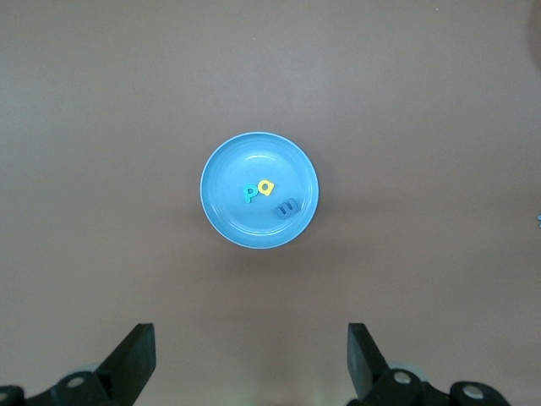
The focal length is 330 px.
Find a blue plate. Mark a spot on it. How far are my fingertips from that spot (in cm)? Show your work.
Where the fingertips would meet: pixel (252, 330), depth ≈ 16.4 cm
Blue plate: pixel (259, 189), depth ≈ 56.1 cm
Forward = object depth − fingertip depth = 56.1 − 16.4 = 39.7 cm
Right of the fingertips ≈ -1.2 cm
Down from the fingertips ≈ -9.1 cm
Straight-line distance = √(forward² + right² + down²) = √(39.7² + (-1.2)² + (-9.1)²) = 40.7 cm
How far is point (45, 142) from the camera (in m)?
0.56
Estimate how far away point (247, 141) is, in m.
0.54
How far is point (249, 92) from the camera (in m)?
0.54
